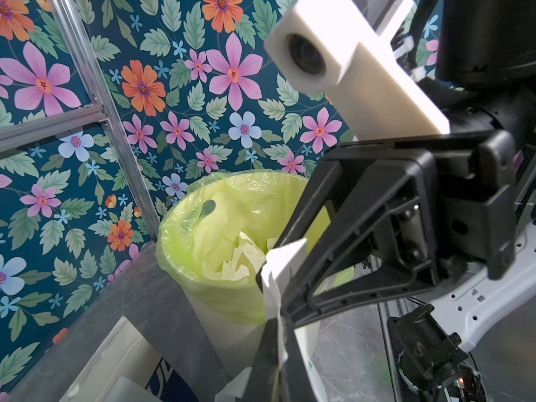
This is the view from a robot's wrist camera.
how much do i slide the jaws over and up or down so they're lined up on the white takeout receipt seen at (282,265)
0 cm to the left, 1 cm up
